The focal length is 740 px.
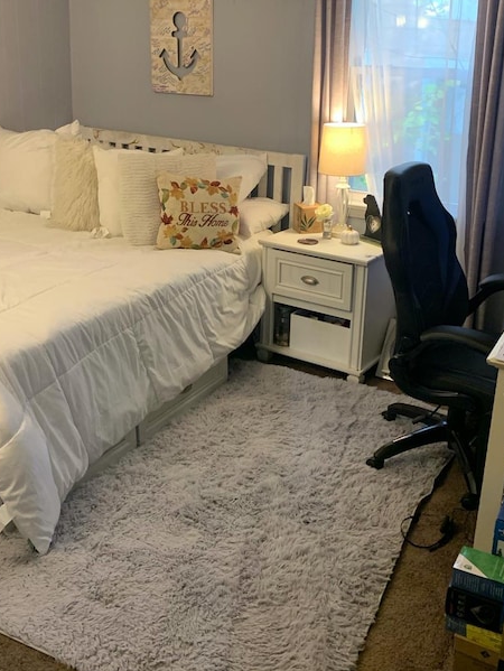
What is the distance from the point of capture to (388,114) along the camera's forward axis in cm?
347

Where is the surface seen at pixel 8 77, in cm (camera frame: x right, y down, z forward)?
(-134, -142, 406)

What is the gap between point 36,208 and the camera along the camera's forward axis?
3.90 metres

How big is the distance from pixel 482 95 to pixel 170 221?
1.48 m

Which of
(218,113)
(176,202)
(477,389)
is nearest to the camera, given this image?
(477,389)

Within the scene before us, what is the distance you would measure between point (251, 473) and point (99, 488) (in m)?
0.54

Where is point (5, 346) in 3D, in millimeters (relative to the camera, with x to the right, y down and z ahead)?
(-770, 32, 2362)

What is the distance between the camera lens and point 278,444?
116 inches

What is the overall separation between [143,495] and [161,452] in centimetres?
29

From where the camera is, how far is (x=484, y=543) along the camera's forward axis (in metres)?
2.15

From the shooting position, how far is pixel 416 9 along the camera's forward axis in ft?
10.7

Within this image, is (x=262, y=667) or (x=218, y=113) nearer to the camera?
(x=262, y=667)

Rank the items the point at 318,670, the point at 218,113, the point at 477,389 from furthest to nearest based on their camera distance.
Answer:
the point at 218,113 → the point at 477,389 → the point at 318,670

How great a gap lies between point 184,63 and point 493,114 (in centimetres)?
177

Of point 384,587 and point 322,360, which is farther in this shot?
point 322,360

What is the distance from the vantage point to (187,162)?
11.3ft

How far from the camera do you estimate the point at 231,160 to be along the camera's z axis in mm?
3756

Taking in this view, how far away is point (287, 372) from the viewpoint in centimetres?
357

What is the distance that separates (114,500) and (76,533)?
200mm

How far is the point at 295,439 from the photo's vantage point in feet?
9.76

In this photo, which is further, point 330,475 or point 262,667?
point 330,475

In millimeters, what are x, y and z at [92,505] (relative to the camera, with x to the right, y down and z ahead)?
(-539, 573, 2589)

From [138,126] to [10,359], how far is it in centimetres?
235
